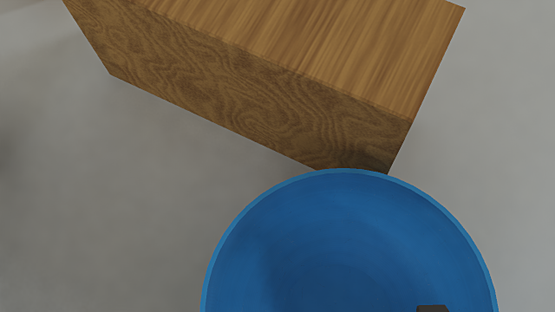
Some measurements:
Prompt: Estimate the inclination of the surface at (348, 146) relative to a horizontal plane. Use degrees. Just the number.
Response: 90

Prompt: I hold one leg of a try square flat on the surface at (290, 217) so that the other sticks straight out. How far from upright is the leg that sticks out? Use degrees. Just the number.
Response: 62

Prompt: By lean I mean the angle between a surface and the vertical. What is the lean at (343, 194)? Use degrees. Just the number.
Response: 17

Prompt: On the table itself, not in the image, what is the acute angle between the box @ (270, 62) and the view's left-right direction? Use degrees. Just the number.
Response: 27

